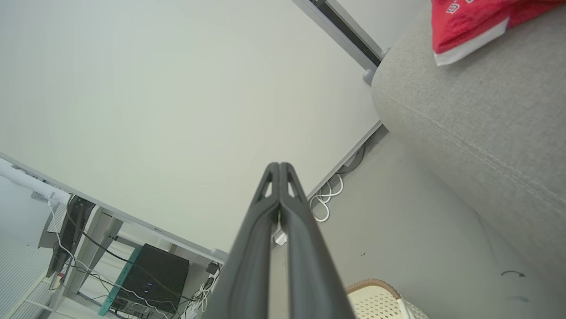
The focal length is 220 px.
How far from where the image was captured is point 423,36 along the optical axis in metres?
0.325

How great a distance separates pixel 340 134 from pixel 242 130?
0.346 m

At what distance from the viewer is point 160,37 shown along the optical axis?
0.593 metres

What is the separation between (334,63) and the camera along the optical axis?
2.189ft

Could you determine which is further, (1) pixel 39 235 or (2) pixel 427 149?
(1) pixel 39 235

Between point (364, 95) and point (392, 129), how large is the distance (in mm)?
369

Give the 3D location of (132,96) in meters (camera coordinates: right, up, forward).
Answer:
(-0.458, 0.192, 0.658)

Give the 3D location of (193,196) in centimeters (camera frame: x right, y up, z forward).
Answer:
(-34.3, -14.8, 84.9)

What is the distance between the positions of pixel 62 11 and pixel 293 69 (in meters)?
0.645

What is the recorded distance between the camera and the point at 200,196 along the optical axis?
33.64 inches

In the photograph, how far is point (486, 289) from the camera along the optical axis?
376mm

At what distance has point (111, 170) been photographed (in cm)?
77.0

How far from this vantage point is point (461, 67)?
23.4 centimetres

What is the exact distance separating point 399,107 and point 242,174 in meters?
0.605

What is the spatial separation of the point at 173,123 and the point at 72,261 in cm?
101.4

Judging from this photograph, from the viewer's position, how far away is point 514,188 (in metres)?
0.169

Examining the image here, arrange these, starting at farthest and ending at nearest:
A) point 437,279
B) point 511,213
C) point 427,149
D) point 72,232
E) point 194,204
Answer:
point 72,232
point 194,204
point 437,279
point 427,149
point 511,213

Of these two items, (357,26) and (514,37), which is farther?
(357,26)

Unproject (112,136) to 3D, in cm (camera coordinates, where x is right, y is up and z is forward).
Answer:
(-56.4, 7.3, 71.1)

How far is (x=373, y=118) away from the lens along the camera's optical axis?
2.501 feet

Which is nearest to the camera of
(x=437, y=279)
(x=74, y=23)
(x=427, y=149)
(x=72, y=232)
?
(x=427, y=149)

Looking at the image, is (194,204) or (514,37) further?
(194,204)

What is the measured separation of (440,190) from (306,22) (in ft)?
1.904
